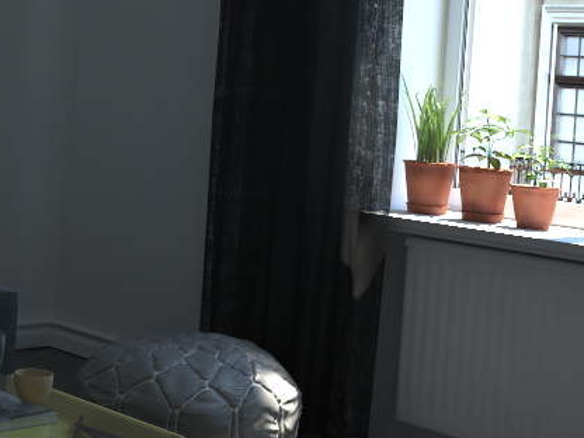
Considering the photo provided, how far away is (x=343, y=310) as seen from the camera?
4.13 m

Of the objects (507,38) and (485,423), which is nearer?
(485,423)

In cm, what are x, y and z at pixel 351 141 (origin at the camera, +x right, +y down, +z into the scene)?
(19, -26, 409)

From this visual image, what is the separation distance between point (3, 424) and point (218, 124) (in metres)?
7.02

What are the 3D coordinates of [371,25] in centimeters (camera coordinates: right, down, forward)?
(26, -63, 401)

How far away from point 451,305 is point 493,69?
36.3 inches

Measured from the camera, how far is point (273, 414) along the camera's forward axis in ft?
11.9

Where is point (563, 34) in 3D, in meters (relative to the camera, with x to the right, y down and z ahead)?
(0.92, -0.63, 4.26)

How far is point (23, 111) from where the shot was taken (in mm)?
5055

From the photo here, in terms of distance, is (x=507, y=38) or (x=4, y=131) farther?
(x=4, y=131)

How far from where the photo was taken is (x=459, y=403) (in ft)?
13.2

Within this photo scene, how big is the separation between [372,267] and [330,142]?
1.41 feet

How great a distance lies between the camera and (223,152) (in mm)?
4460

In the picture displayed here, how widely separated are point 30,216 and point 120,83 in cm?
69

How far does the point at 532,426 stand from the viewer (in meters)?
3.86

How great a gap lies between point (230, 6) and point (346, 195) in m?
0.85

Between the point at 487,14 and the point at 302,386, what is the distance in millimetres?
1461

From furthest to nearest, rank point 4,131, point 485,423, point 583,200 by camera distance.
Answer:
point 4,131 > point 583,200 > point 485,423

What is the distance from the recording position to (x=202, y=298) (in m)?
4.54

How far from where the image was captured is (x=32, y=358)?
505 cm

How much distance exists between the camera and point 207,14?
469 centimetres

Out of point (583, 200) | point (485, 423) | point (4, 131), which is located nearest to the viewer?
point (485, 423)

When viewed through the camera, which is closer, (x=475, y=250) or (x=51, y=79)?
(x=475, y=250)
